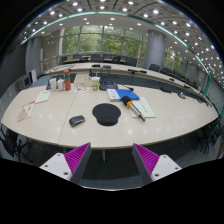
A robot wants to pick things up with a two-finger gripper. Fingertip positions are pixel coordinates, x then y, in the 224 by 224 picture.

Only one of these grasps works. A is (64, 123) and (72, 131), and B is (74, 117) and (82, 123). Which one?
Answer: B

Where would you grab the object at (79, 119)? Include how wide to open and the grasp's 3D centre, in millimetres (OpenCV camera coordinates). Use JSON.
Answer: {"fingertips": [[67, 121], [79, 124]], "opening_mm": 89, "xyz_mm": [-244, 73, 514]}

